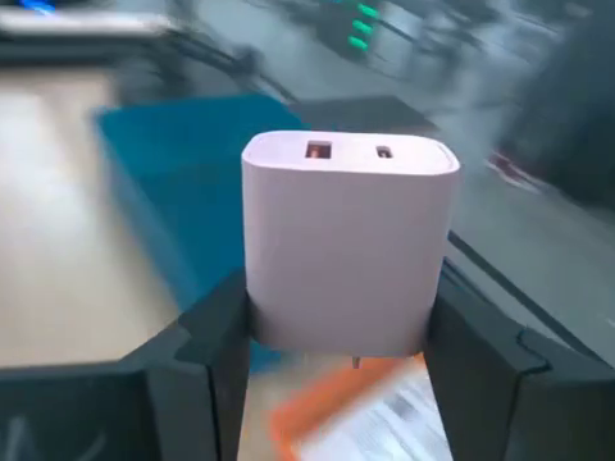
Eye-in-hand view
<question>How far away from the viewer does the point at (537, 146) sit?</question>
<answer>2.733 m</answer>
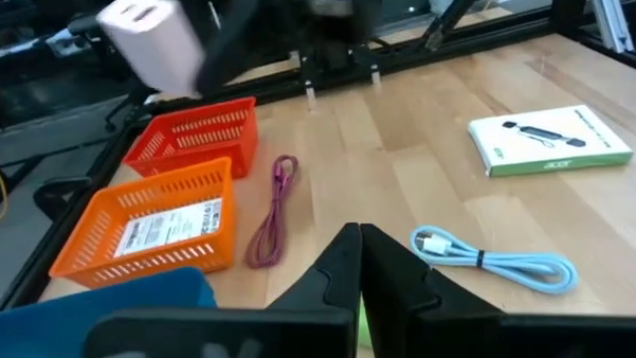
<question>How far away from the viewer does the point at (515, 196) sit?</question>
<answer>0.312 m</answer>
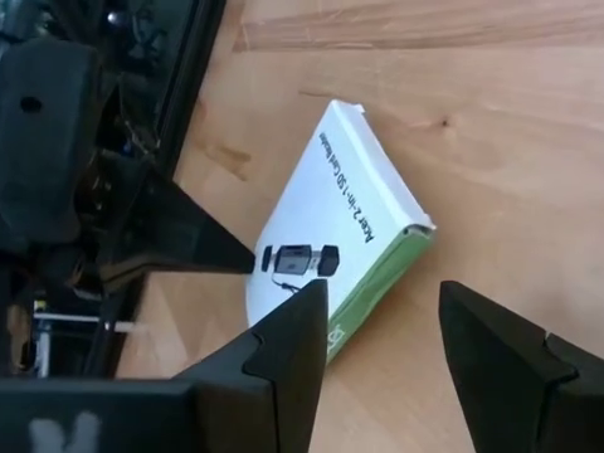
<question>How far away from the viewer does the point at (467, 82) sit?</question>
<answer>0.142 m</answer>
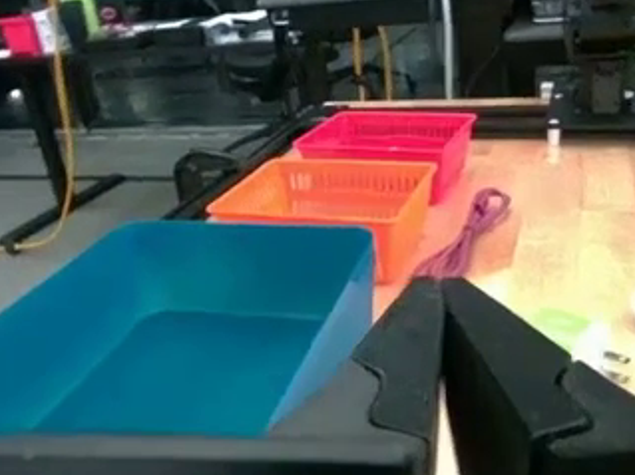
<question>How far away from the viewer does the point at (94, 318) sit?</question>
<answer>0.430 m</answer>
